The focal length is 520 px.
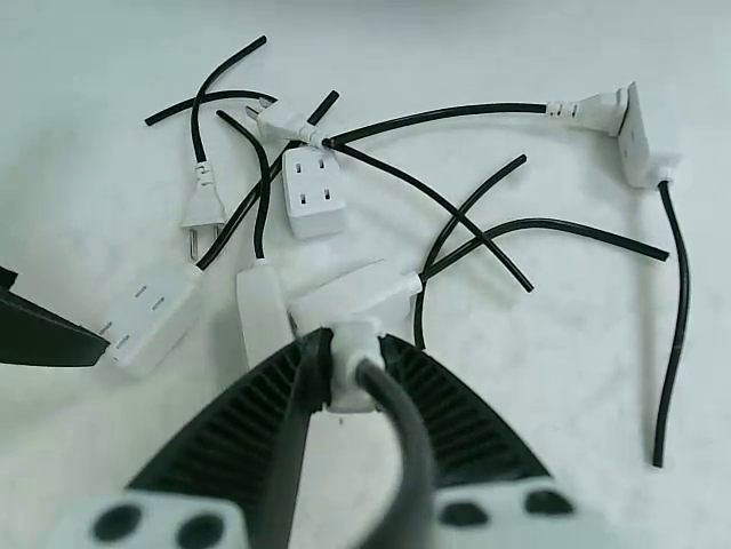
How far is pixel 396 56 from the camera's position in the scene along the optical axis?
335mm

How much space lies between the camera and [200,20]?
0.381 metres

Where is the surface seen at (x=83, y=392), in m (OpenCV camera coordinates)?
(-0.131, 0.060, 0.248)

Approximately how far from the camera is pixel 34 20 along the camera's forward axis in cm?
40.8

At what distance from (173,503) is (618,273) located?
224 millimetres

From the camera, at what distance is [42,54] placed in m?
0.387

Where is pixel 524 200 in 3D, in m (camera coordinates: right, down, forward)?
(0.085, -0.034, 0.267)

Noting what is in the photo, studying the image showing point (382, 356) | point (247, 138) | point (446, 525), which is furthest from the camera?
point (247, 138)

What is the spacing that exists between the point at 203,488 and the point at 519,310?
186 millimetres

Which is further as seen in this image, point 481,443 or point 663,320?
point 663,320

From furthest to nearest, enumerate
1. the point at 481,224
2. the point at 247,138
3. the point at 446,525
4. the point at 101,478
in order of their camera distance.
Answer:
the point at 247,138, the point at 481,224, the point at 101,478, the point at 446,525

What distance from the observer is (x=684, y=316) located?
0.709ft

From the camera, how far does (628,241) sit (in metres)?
0.245

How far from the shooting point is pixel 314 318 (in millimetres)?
226

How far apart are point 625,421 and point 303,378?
156 millimetres

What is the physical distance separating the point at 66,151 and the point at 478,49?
0.899 ft

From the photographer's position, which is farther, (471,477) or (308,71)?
(308,71)

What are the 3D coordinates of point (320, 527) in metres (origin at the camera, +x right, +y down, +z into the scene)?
(-0.015, 0.103, 0.206)

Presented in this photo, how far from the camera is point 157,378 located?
0.247 meters

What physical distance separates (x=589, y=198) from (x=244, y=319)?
18.0 cm

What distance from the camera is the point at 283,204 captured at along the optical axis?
0.925 feet

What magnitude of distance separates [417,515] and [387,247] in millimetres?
196

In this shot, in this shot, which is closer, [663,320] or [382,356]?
[382,356]
